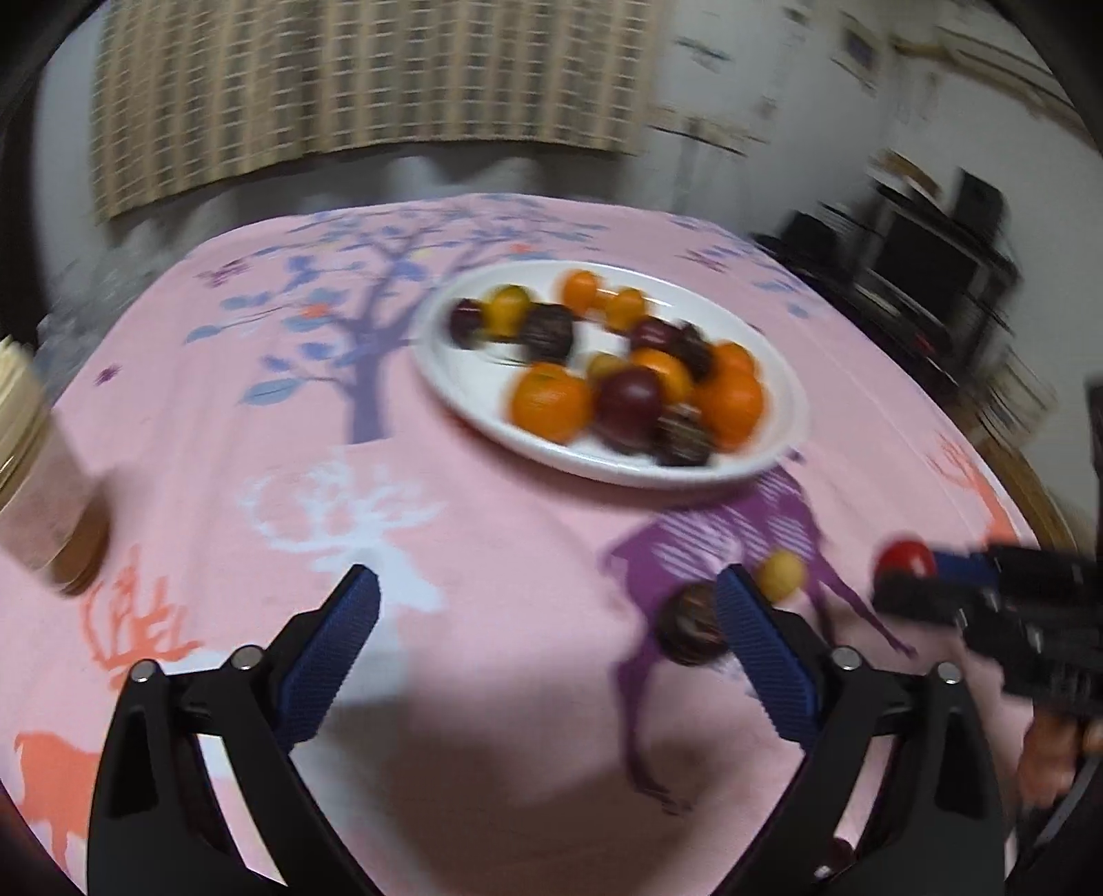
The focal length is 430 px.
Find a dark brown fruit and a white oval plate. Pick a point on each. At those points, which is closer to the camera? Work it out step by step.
Dark brown fruit: pixel (629, 396), depth ≈ 20.1 cm
White oval plate: pixel (476, 387), depth ≈ 24.6 cm
Depths: 20.1 < 24.6
Closer: dark brown fruit
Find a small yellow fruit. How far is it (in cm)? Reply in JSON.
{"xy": [783, 571], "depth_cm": 16.6}
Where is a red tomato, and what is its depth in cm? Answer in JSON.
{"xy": [905, 552], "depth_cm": 11.6}
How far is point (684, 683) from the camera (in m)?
0.145
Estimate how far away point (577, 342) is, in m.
0.264
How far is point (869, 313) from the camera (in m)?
0.810
